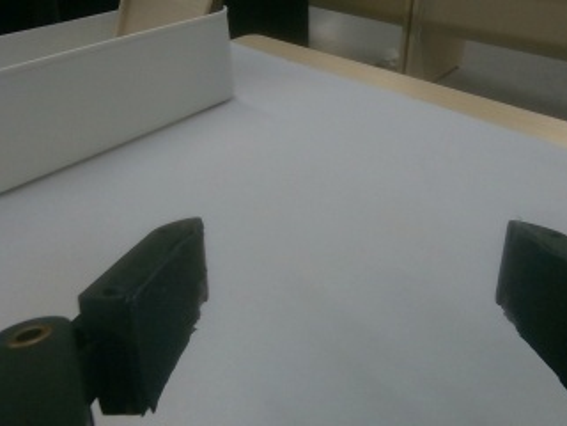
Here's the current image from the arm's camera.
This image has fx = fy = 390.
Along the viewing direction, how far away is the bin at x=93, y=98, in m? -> roughly 0.349 m
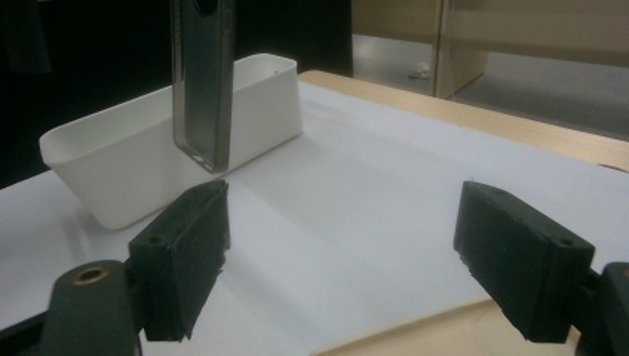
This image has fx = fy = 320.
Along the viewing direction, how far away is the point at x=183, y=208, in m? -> roughly 0.079 m
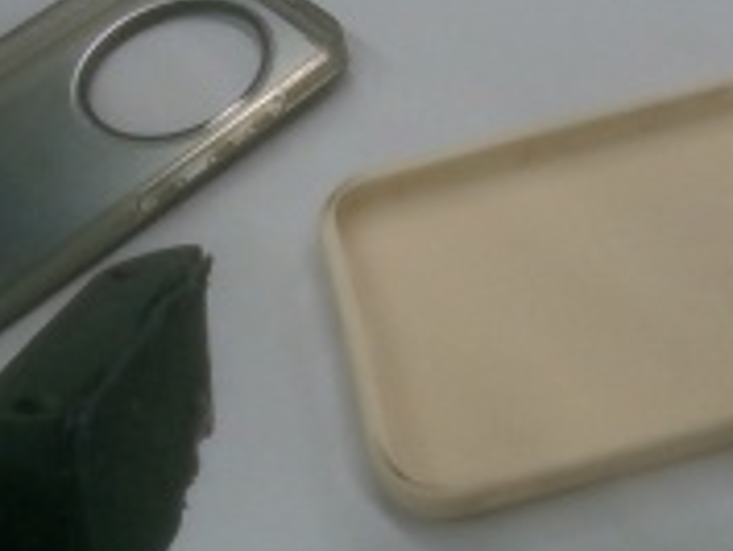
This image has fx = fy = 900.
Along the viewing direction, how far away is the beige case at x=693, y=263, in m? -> roughly 0.194 m
